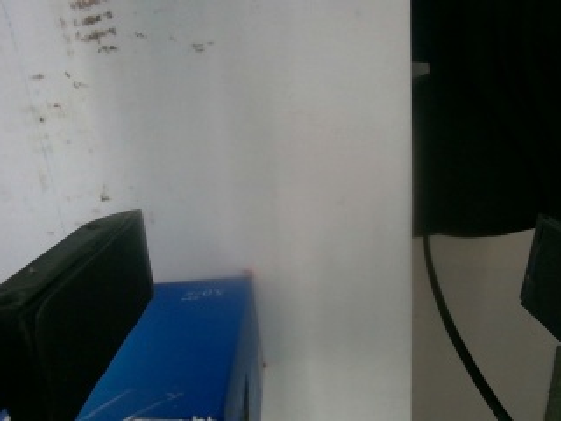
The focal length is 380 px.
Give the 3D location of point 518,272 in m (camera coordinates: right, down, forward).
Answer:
(0.675, 0.177, 1.044)

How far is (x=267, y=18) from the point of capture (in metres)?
0.287

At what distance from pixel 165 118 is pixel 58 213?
123mm

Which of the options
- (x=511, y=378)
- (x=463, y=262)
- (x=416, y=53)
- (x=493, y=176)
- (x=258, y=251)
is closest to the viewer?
(x=258, y=251)

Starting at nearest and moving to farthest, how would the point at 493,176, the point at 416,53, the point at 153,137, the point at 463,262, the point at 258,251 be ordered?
the point at 153,137 → the point at 258,251 → the point at 493,176 → the point at 416,53 → the point at 463,262

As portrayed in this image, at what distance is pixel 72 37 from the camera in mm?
293

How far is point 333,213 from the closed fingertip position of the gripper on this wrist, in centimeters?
21.4

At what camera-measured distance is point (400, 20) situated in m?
0.286

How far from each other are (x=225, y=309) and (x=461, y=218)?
0.305 meters

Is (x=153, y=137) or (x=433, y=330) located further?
(x=433, y=330)

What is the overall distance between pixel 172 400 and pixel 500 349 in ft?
3.948

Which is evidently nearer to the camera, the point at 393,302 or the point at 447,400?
the point at 393,302

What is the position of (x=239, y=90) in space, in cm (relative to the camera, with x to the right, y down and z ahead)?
(-3.2, -9.4, 30.1)

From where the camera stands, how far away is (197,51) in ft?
0.964

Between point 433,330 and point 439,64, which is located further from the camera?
point 433,330

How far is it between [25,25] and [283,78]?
0.195 meters

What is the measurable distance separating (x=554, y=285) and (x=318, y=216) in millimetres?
248

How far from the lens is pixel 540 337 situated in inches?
43.01

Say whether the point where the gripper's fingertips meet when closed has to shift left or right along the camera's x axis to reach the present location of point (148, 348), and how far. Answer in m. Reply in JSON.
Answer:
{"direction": "left", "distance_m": 0.098}

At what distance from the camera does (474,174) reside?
0.419 meters

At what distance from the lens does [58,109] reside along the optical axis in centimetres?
30.6

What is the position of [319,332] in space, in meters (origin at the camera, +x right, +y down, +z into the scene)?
(0.037, 0.114, 0.354)

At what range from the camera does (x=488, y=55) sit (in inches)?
15.05

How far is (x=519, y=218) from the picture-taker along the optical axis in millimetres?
445

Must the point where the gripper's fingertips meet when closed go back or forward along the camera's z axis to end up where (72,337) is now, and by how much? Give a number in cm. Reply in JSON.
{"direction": "back", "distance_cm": 4.6}

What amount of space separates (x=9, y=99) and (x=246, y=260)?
22.6cm

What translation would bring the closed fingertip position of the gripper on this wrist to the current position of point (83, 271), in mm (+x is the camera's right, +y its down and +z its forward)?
(-50, 3, -43)
